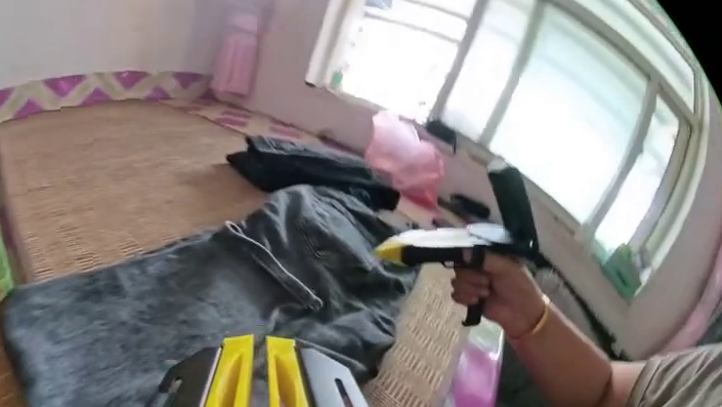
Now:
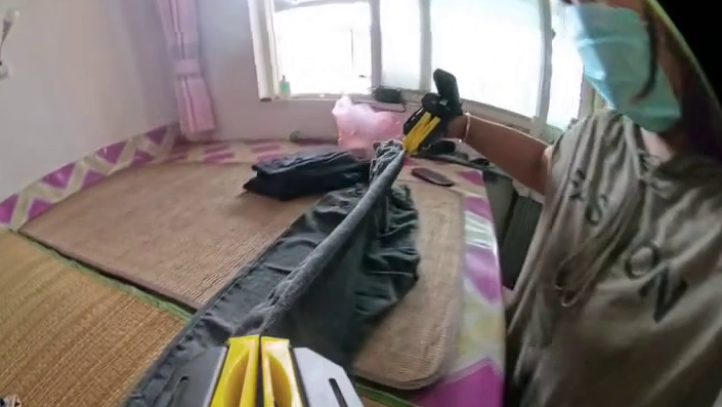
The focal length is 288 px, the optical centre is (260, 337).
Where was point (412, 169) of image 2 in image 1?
[433, 216]
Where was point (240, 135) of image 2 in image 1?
[269, 111]
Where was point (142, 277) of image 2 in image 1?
[22, 225]
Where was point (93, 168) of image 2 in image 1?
[103, 88]
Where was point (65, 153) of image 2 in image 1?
[81, 63]
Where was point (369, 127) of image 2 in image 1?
[406, 154]
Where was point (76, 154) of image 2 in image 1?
[91, 68]
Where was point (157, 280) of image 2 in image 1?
[35, 236]
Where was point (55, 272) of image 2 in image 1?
out of view
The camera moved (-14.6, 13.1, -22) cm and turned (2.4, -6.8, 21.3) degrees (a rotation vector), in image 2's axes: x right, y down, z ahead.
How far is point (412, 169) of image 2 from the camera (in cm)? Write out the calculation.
In image 1: (433, 216)
Lens distortion: too large to triangulate
Depth ≈ 122.2 cm
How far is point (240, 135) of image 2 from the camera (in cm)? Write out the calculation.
In image 1: (269, 111)
Lens distortion: too large to triangulate
Depth ≈ 201.5 cm
